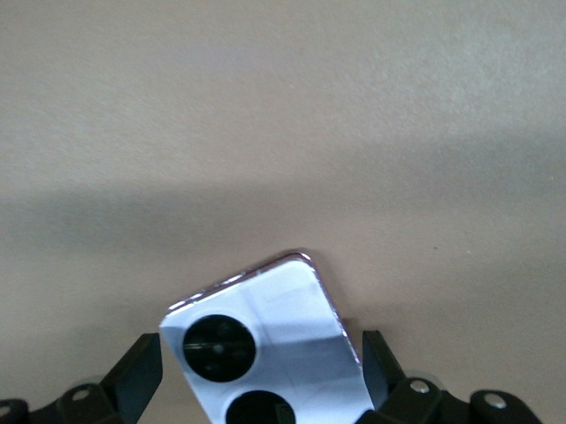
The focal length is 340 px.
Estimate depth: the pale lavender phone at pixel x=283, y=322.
14.5 centimeters
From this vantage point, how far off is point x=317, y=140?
14.7 centimeters
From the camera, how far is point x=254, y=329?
14.6 centimeters
